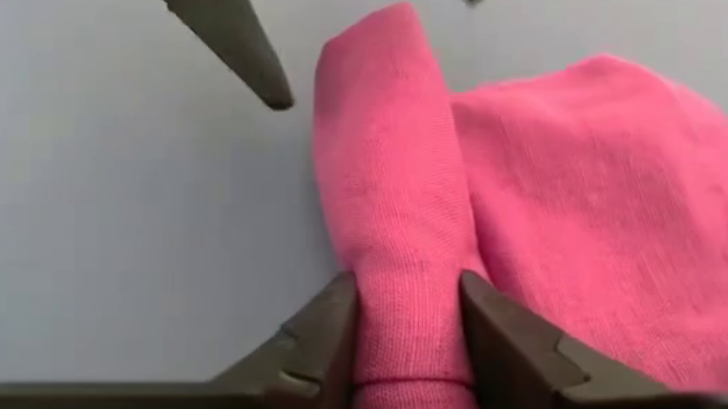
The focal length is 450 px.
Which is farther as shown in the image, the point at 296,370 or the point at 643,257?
the point at 643,257

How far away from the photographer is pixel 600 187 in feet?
0.443

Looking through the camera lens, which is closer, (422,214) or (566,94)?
(422,214)

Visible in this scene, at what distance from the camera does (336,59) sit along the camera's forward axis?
0.135m

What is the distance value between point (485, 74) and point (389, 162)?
0.079 meters

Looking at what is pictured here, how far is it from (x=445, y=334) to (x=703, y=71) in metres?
0.151

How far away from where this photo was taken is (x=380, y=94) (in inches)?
4.68

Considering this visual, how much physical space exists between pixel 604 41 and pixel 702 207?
75 mm

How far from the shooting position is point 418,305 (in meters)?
0.089

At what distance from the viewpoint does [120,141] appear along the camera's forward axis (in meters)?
0.155

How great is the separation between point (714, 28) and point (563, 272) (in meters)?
0.127

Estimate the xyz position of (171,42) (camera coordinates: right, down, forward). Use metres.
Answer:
(-0.075, -0.063, 0.176)

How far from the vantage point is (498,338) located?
0.077m

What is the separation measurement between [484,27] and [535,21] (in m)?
0.021

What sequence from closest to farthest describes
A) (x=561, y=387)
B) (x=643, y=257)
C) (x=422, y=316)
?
1. (x=561, y=387)
2. (x=422, y=316)
3. (x=643, y=257)

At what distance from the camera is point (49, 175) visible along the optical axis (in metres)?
0.149

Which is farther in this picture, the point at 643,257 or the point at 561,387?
the point at 643,257

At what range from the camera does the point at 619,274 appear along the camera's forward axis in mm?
126

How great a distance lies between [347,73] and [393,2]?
7.2 cm

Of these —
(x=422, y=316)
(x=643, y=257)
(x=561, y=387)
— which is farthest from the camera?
(x=643, y=257)

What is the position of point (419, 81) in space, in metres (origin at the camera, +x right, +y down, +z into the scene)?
(0.015, -0.033, 0.121)

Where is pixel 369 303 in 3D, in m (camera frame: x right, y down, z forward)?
(0.001, 0.020, 0.091)

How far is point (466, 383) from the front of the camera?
0.086m
